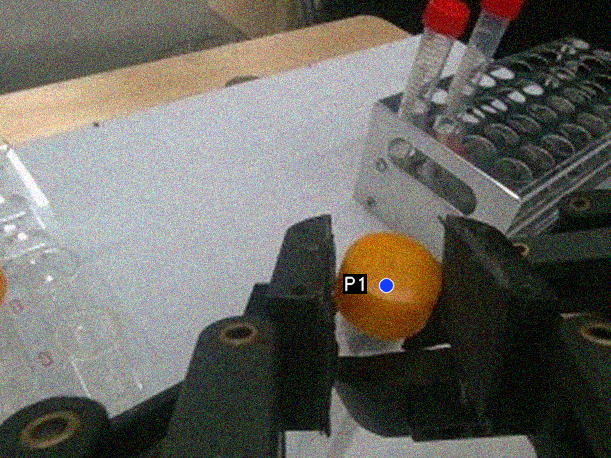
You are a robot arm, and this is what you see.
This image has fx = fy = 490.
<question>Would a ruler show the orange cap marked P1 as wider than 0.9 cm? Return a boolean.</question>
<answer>True</answer>
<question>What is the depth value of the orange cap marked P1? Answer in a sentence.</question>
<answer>Judging by eye, the orange cap marked P1 is 9.6 cm from the camera.</answer>
